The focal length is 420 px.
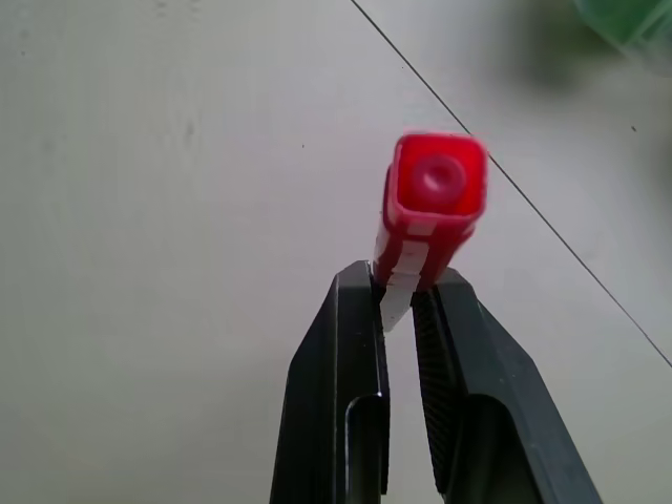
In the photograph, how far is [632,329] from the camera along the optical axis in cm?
27.1

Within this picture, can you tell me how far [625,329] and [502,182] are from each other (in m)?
0.125

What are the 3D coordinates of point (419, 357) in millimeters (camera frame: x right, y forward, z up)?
(17, 78, -20)

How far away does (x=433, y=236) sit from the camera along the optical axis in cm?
6.6

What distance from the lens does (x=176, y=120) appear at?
254 millimetres

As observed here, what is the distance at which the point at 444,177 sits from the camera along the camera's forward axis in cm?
6.6

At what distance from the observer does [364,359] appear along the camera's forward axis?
64 millimetres

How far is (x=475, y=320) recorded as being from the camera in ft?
0.229

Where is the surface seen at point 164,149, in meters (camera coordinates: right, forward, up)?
(-0.099, 0.245, 0.061)

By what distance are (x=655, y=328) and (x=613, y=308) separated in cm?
3.3

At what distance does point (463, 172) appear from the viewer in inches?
2.59

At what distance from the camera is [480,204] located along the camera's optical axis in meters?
0.065

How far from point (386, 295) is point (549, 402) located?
0.109 ft

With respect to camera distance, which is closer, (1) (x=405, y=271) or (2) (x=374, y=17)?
(1) (x=405, y=271)

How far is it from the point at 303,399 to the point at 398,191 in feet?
0.115

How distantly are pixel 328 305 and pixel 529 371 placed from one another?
0.035 meters

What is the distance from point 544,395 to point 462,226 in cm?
2.8

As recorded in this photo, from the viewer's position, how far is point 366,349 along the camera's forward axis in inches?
2.60

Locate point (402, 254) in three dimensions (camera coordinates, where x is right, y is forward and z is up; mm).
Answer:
(12, 68, 0)
